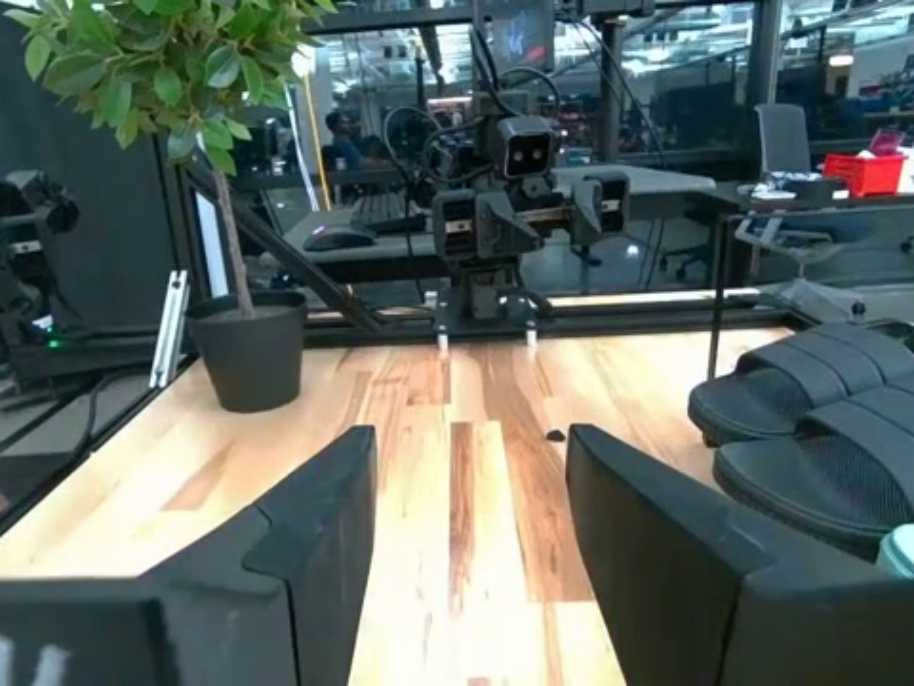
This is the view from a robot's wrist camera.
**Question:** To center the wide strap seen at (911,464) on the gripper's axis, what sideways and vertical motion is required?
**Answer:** 22.0 centimetres right, 9.9 centimetres down

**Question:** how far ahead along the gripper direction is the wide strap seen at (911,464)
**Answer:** 15.5 centimetres

